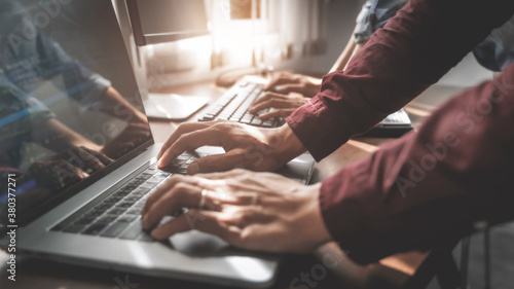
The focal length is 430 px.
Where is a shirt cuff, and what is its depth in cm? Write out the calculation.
Position in the image: (318, 128)
Edge pixels: (298, 108), (337, 147)
Apparent size = sqrt((337 - 298)^2 + (147 - 108)^2) = 55 px
Actual size: about 7.7 cm
Distance from the camera = focal length * actual size / apparent size = 430 * 7.7 / 55 = 60.2 cm
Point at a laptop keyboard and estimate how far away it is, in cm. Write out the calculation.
Position in the image: (125, 206)
Edge pixels: (68, 232), (206, 154)
Apparent size = sqrt((206 - 68)^2 + (232 - 154)^2) = 159 px
Actual size: about 16.7 cm
Distance from the camera = focal length * actual size / apparent size = 430 * 16.7 / 159 = 45.2 cm
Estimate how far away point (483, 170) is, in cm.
36.6
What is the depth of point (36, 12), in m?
0.487
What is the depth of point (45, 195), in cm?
46.7
